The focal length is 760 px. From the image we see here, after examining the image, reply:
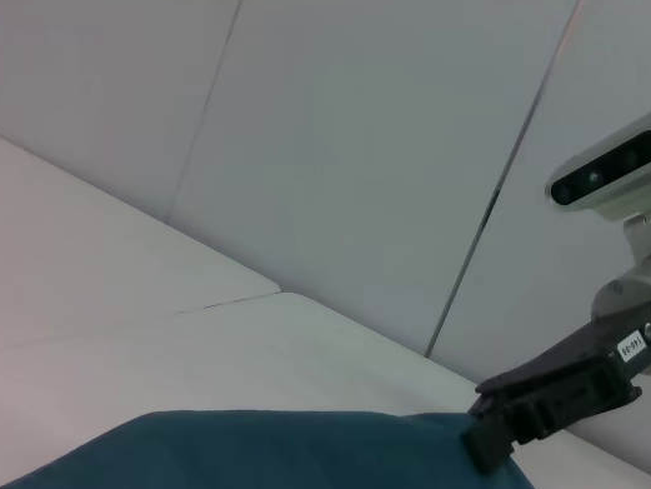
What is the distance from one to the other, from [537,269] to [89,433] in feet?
1.713

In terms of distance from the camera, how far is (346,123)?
894 millimetres

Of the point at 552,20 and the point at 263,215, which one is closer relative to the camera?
the point at 552,20

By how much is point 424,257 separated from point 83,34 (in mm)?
552

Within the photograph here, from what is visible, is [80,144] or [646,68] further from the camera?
[80,144]

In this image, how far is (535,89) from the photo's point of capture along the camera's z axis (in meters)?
0.812

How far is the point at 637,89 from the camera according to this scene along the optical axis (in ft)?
2.541

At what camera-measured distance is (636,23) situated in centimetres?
77.2

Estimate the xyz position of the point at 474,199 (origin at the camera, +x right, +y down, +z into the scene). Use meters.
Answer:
(0.165, -0.050, 0.842)

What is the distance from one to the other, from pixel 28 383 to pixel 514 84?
1.886 ft

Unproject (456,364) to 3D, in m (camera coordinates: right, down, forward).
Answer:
(0.147, 0.134, 0.853)

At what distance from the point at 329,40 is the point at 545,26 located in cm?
24.7

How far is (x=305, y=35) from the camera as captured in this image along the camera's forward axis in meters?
0.909

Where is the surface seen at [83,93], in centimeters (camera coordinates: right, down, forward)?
(-32.7, -20.4, 103.4)

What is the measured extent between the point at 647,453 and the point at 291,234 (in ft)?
1.497

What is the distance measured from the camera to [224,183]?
96.1 cm

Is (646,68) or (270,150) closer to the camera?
(646,68)

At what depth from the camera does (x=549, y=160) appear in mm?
810

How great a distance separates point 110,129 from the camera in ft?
3.352

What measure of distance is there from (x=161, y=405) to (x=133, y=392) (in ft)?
0.075

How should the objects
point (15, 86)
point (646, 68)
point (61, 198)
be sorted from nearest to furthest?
point (646, 68)
point (61, 198)
point (15, 86)

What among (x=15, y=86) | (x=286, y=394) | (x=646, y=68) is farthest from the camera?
(x=15, y=86)

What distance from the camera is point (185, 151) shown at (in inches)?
38.59
